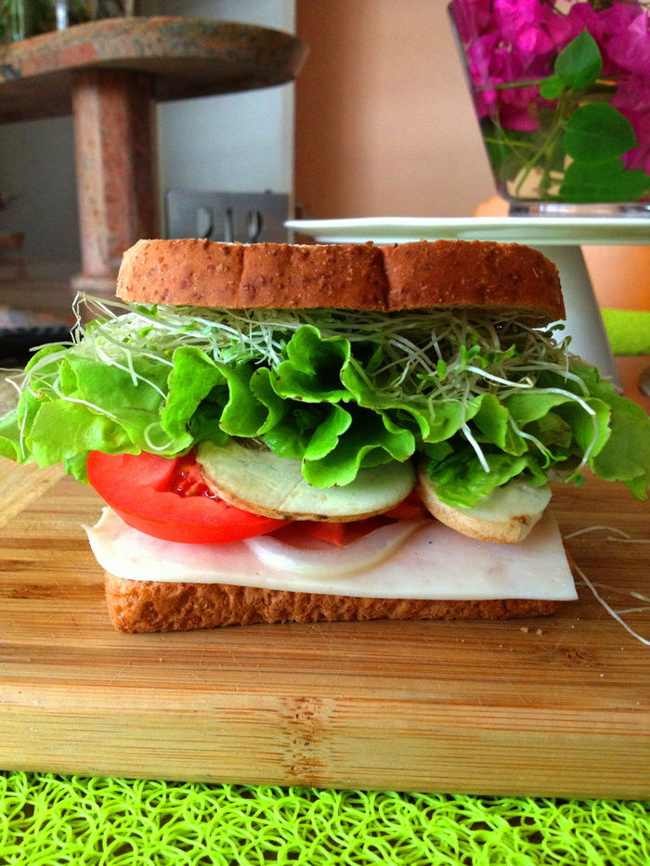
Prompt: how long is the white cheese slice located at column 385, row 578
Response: 11.3 centimetres.

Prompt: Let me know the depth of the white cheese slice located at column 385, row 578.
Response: 25.2 centimetres.

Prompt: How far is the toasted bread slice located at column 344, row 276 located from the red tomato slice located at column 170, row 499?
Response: 6.6 centimetres.

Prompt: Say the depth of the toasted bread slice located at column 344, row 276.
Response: 24.0 centimetres.

